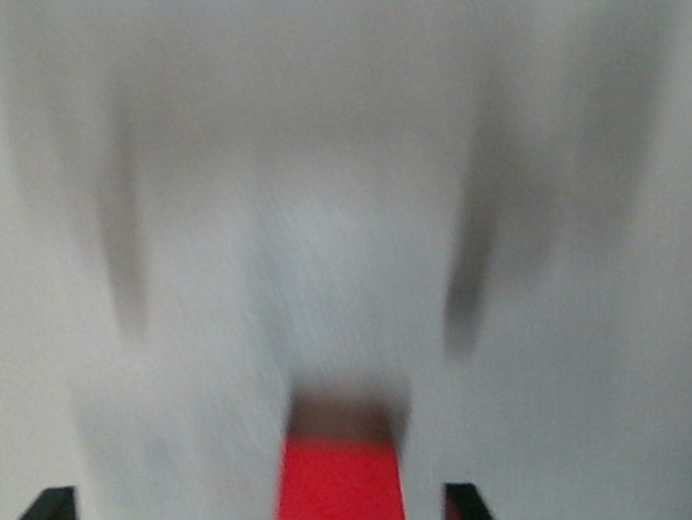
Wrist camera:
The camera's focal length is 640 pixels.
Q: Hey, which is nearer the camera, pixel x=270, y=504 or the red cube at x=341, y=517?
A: the red cube at x=341, y=517
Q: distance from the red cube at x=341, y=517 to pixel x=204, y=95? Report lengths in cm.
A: about 11.8 centimeters
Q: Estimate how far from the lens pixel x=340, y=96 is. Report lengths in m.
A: about 0.163 meters
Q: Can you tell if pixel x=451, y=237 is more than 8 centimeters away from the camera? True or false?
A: true
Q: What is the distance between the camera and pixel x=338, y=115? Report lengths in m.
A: about 0.165 meters
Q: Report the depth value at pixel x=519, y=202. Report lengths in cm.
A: about 17.4 centimeters
